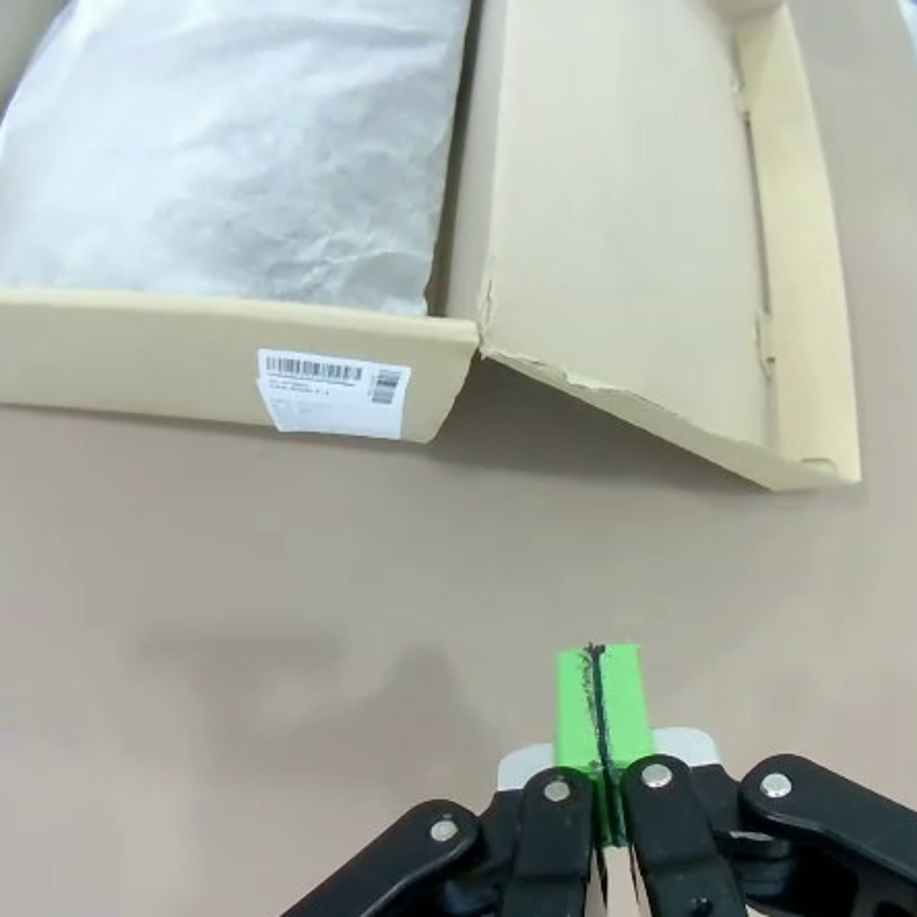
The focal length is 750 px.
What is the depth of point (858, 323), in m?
0.400
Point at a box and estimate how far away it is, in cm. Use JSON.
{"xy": [639, 246], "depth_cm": 28.3}
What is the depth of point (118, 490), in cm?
29.7
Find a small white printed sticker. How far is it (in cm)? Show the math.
Position in the image: (312, 393)
Edges: (258, 389), (404, 400)
Size in the image = √((404 - 258)² + (400 - 389)²) = 146 px
Physical size ≈ 5.1 cm
Distance = focal length × physical size / size in the image = 750 × 5.1 / 146 = 26.2 cm
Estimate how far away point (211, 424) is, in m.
0.311
